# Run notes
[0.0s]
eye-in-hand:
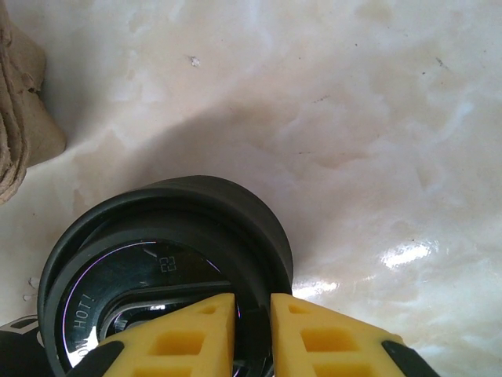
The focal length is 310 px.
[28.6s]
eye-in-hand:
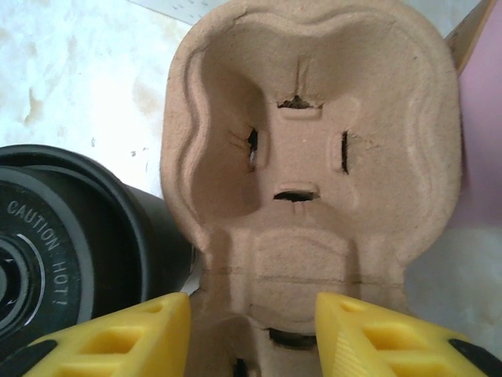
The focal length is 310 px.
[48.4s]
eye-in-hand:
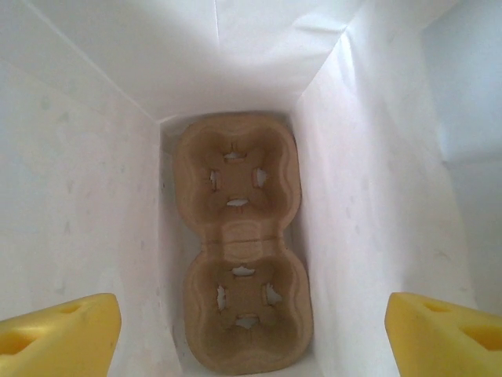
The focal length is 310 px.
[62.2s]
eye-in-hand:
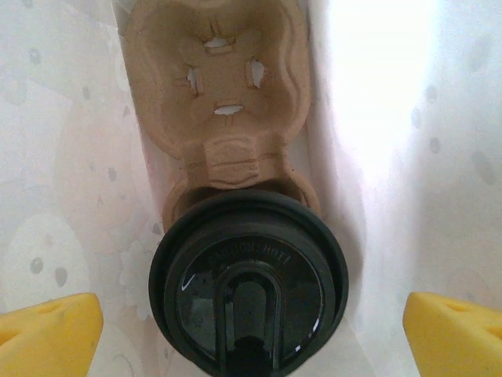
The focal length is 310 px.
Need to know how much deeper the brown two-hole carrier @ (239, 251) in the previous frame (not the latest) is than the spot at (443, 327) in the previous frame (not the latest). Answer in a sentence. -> Along the viewing axis, the brown two-hole carrier @ (239, 251) in the previous frame (not the latest) lies beyond the spot at (443, 327) in the previous frame (not the latest) by 7.6 inches.
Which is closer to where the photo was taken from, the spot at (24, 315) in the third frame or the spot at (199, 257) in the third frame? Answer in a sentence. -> For the spot at (24, 315) in the third frame versus the spot at (199, 257) in the third frame, closer to the camera is the spot at (24, 315) in the third frame.
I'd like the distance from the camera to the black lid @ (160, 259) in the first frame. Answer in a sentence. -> From the lens, the black lid @ (160, 259) in the first frame is about 3.7 inches away.
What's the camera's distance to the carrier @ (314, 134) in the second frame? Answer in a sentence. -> The carrier @ (314, 134) in the second frame is at a depth of 5.8 inches.
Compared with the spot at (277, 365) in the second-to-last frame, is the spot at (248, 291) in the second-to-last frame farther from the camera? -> yes
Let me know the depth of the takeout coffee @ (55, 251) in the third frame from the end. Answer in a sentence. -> The distance between the lens and the takeout coffee @ (55, 251) in the third frame from the end is 3.2 inches.
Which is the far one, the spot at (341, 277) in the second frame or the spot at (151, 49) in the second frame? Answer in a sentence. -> For the spot at (341, 277) in the second frame versus the spot at (151, 49) in the second frame, the deeper object is the spot at (151, 49) in the second frame.
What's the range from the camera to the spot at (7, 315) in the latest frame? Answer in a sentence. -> Measured from the camera, the spot at (7, 315) in the latest frame is 3.0 inches away.
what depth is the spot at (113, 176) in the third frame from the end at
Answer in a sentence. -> From where the picture was taken, the spot at (113, 176) in the third frame from the end is about 3.9 inches away.
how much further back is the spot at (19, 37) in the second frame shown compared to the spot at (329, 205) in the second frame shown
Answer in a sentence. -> The range offset of the spot at (19, 37) in the second frame shown beyond the spot at (329, 205) in the second frame shown is 3.2 inches.
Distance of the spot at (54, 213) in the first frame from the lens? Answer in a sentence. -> The spot at (54, 213) in the first frame lies at roughly 6.6 inches from the camera.
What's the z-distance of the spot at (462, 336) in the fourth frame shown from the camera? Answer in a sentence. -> The spot at (462, 336) in the fourth frame shown appears at a camera distance of 2.7 inches.
